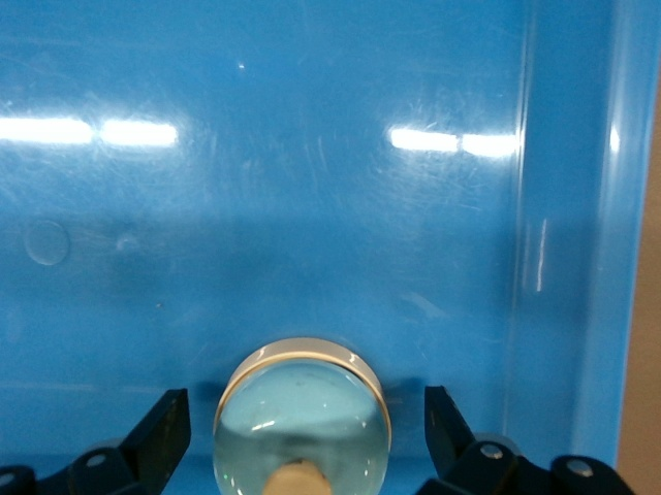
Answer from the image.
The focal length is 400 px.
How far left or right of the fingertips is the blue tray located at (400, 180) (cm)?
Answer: 3.5 to the right
